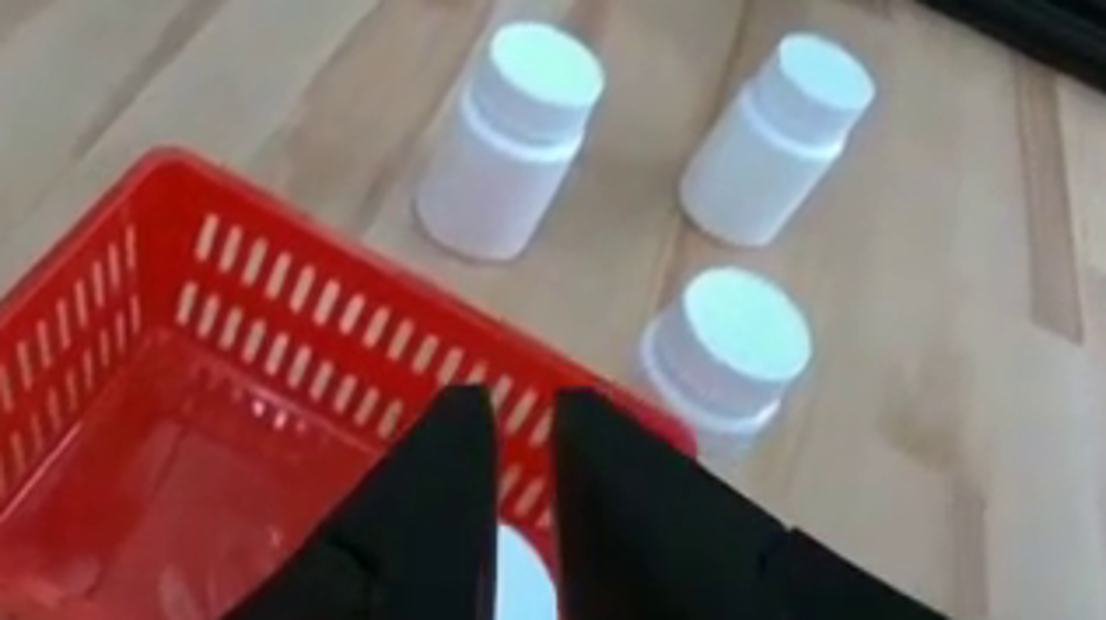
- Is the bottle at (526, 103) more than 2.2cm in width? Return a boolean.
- true
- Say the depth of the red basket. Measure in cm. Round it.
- I'd say 30cm.
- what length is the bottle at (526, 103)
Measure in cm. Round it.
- around 8cm
